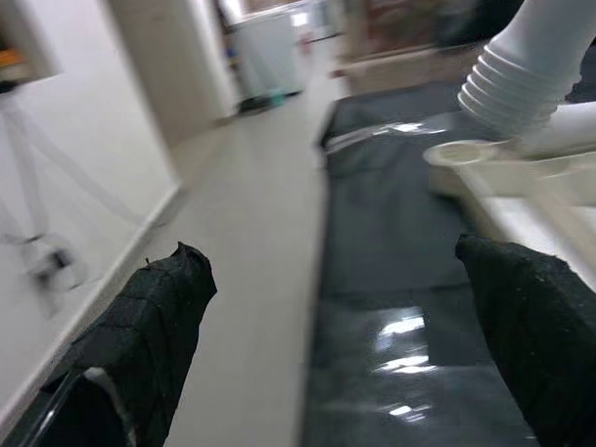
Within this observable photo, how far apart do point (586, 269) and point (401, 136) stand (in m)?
0.318

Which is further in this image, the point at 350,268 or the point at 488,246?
the point at 350,268

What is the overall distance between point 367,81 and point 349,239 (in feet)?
2.620

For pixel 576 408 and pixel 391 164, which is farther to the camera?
pixel 391 164

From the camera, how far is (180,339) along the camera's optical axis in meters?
0.083

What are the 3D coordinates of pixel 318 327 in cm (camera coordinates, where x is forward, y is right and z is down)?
(27.0, 1.4, 7.1)

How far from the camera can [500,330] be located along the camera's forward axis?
0.275 feet

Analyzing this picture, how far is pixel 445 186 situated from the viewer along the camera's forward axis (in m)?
0.362

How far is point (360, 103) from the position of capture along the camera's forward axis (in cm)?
72.9

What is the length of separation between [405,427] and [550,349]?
14.9 cm

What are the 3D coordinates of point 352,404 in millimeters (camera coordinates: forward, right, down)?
(212, 30, 97)

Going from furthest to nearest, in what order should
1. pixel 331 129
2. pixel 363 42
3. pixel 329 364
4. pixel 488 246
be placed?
pixel 363 42 > pixel 331 129 > pixel 329 364 > pixel 488 246

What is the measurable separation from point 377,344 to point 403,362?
21 millimetres

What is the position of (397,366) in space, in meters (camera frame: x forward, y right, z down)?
(0.226, 0.057, 0.082)

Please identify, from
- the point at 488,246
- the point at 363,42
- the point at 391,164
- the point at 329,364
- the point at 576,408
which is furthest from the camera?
the point at 363,42

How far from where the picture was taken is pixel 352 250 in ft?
1.090

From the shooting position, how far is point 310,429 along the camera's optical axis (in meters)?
0.208

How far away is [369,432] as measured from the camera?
19.7 cm

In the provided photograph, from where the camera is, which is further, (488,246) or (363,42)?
(363,42)

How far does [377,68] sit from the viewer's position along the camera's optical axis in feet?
3.326

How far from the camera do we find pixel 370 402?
21.1 centimetres

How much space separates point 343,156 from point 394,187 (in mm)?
121

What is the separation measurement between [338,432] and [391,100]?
0.622 metres
